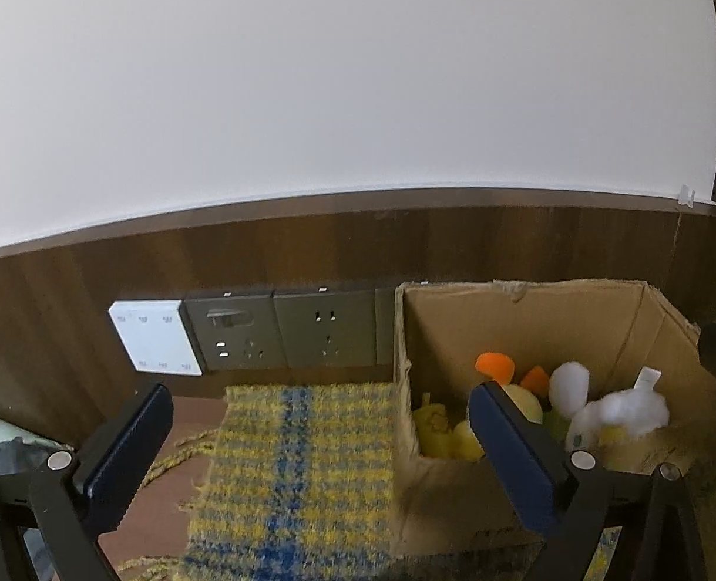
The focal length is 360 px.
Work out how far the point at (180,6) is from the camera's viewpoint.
20.1 centimetres from the camera.
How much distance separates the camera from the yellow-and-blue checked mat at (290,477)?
Roughly 28.3 centimetres from the viewpoint.
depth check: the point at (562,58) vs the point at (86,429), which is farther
The point at (86,429) sits farther back.
